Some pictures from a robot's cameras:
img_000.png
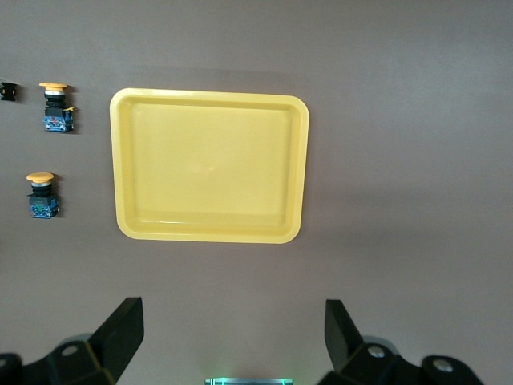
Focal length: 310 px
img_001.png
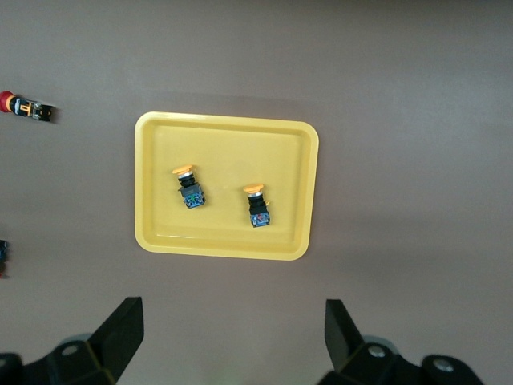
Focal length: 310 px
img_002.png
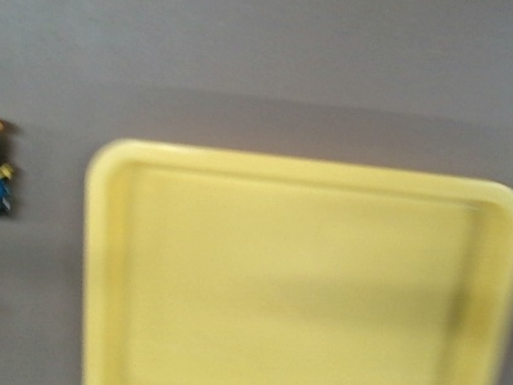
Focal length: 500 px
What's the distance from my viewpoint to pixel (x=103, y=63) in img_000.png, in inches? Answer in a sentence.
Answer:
I'd estimate 20.6 inches.
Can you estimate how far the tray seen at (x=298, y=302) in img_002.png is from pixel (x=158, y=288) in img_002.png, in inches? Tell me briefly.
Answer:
4.7 inches
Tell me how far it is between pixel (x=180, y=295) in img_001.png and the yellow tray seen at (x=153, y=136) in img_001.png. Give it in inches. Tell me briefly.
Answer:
Roughly 12.9 inches in a straight line.
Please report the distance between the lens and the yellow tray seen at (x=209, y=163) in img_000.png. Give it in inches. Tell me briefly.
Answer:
Approximately 22.4 inches.
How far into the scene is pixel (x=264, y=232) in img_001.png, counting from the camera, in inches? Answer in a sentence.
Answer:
I'd estimate 24.6 inches.
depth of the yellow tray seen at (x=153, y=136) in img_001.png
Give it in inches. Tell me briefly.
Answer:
Depth: 23.1 inches.
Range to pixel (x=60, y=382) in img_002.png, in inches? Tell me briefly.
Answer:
Roughly 17.4 inches.
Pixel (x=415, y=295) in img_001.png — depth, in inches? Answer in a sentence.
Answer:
It's about 25.4 inches away.
